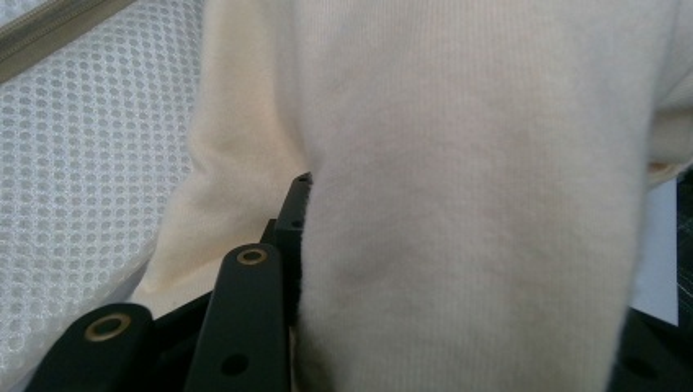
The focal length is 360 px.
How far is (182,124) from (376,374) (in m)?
0.090

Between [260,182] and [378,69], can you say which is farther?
[260,182]

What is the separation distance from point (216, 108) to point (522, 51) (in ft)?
0.272

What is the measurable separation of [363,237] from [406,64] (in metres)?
0.033

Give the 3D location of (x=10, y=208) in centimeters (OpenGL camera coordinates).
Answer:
(-9.7, -0.3, -10.2)

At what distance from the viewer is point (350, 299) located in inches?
2.67

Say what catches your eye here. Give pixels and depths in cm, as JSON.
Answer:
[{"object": "bag", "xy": [82, 164], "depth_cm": 11.0}]

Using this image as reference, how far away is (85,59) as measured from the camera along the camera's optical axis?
121 millimetres

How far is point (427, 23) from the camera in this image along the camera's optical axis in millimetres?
64

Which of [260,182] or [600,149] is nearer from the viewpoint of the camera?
[600,149]

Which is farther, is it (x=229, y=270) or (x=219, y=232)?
(x=219, y=232)

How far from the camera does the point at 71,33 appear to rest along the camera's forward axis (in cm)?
12.2

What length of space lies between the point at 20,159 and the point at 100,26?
0.177 ft

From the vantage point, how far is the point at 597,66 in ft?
0.199

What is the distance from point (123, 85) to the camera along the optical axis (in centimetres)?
12.1

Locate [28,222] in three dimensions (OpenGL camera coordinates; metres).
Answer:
(-0.092, -0.008, -0.102)

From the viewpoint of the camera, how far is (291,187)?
0.101m

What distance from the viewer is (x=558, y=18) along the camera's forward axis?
60 millimetres
